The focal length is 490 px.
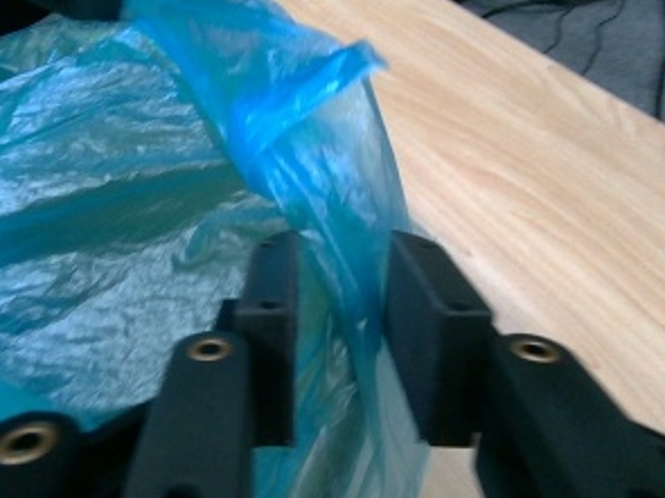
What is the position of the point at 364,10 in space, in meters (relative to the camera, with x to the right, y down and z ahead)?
(0.030, -0.239, 0.495)

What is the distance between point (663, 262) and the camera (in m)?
0.326

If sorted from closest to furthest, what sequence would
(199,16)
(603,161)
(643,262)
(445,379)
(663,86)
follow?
1. (445,379)
2. (199,16)
3. (643,262)
4. (603,161)
5. (663,86)

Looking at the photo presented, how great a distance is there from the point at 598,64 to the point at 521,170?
3.801 ft

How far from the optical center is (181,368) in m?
0.064

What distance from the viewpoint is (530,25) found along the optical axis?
1407 millimetres

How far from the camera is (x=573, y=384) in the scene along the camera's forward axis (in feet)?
0.212

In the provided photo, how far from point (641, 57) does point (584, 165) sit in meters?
1.195

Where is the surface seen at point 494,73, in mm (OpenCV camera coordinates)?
(138, -150, 431)

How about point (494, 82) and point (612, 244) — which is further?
point (494, 82)

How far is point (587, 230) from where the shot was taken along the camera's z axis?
342 millimetres

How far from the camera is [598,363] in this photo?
0.967ft

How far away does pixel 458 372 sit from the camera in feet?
0.254

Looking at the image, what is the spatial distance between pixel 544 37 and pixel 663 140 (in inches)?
45.90

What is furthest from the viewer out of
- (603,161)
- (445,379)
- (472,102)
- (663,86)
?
(663,86)

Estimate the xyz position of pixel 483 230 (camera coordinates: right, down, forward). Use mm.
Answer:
(103, -12, 348)

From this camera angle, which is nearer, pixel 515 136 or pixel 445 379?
pixel 445 379

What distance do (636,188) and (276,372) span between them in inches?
14.33

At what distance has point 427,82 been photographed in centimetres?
43.2

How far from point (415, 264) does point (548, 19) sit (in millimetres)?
1585

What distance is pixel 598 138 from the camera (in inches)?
15.14

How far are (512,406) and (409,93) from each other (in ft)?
1.296

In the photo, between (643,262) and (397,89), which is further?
(397,89)
